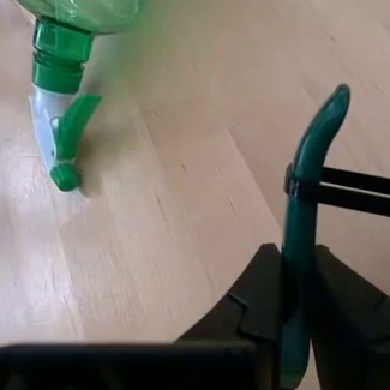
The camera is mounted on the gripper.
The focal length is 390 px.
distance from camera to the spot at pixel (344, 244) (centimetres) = 16.4
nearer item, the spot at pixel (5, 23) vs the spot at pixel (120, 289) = spot at pixel (120, 289)
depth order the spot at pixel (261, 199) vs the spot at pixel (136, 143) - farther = spot at pixel (136, 143)
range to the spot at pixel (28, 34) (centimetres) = 37.8
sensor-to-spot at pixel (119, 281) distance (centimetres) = 24.1
